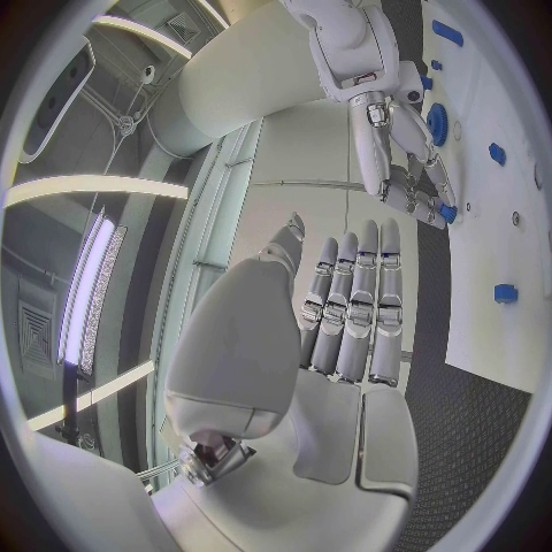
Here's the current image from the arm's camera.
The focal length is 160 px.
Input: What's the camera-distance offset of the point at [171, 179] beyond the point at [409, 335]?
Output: 33.6 in.
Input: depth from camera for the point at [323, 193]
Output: 38.4 in.
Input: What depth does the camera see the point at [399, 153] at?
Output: 31.5 in.
